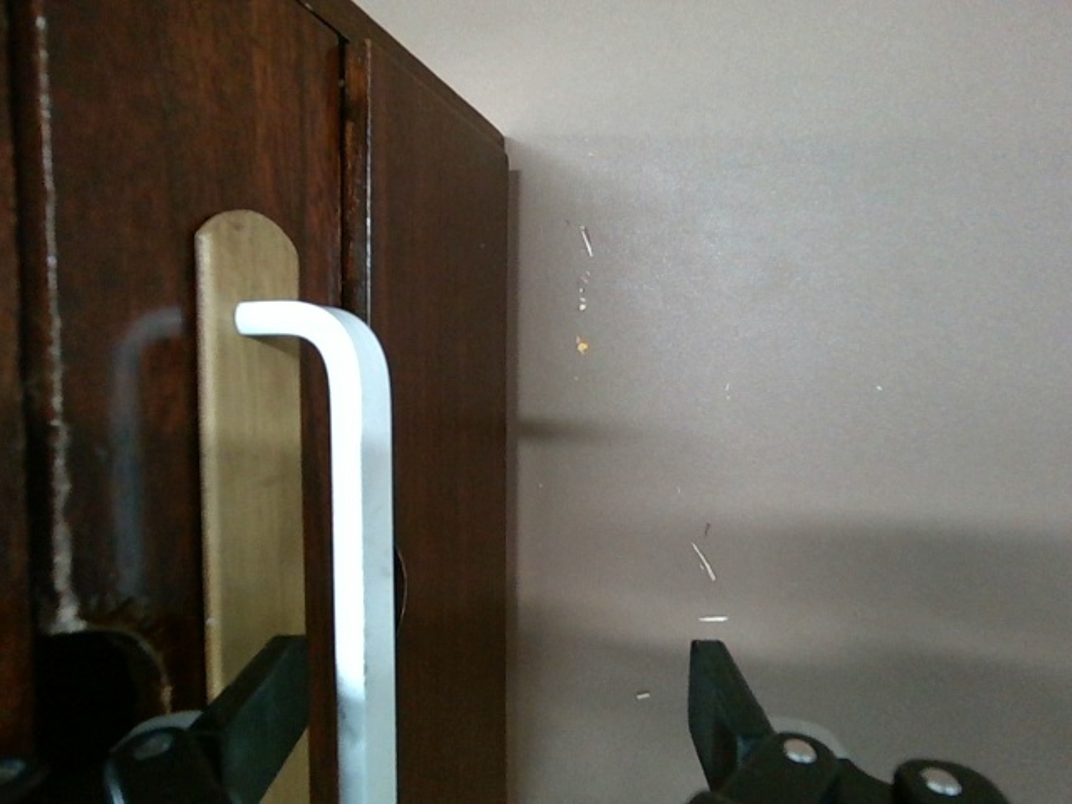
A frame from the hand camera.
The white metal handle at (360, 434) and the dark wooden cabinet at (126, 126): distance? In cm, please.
7.0 centimetres.
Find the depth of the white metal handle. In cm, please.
13.4 centimetres.
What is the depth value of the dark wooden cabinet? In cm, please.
11.6 centimetres.
